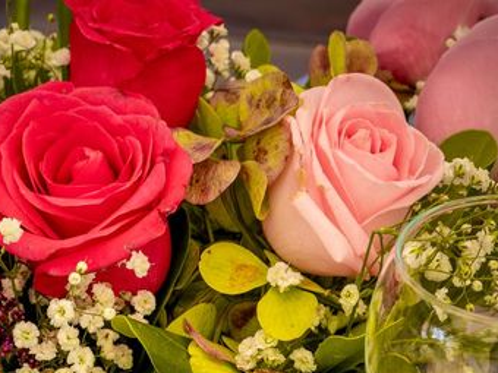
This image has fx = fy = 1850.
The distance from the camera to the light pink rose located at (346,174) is 577 mm.
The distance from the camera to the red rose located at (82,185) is 567 mm.
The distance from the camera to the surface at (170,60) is 598 mm.
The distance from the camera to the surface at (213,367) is 580 mm.
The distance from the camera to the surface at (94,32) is 589 mm.
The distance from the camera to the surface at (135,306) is 592 mm.
